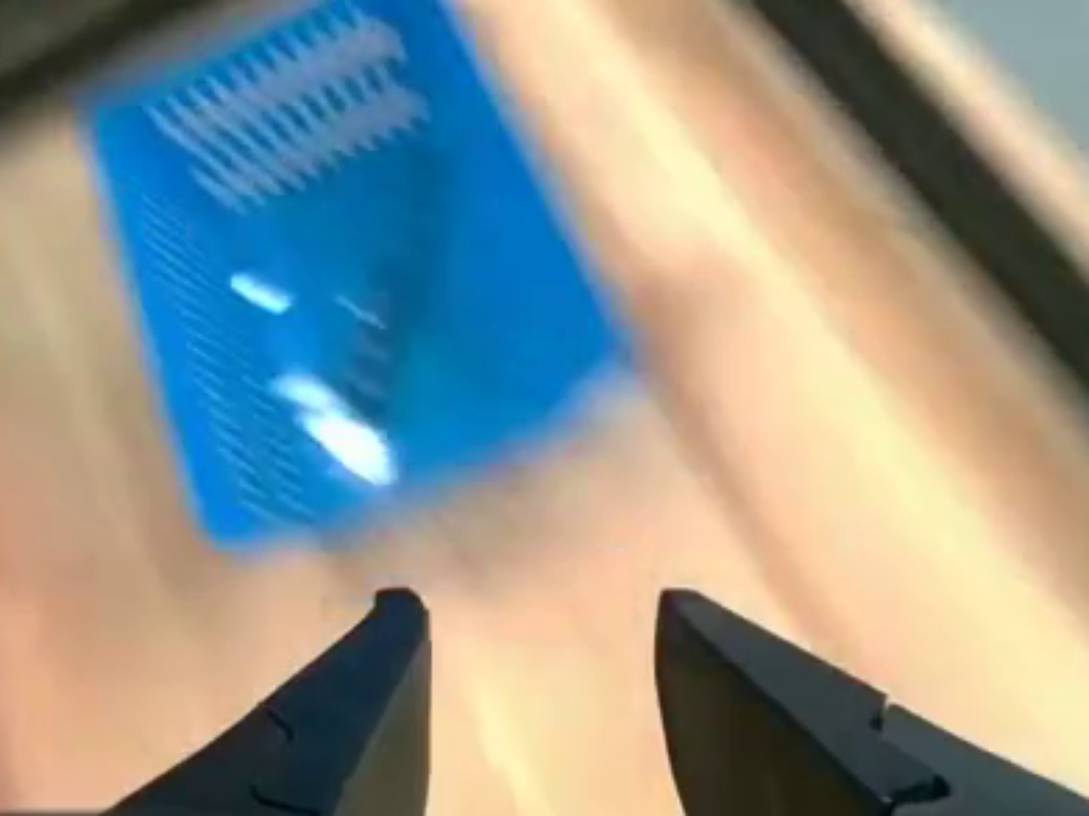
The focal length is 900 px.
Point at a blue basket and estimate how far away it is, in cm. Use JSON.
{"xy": [382, 335], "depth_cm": 28.8}
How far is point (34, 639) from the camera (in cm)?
28.3
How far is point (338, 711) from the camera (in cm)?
7.1
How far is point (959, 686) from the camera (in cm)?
23.3
